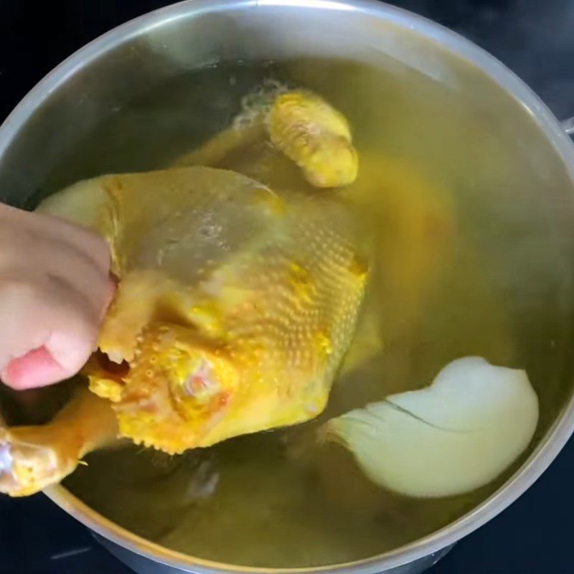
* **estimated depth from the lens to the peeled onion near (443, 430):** 584 millimetres
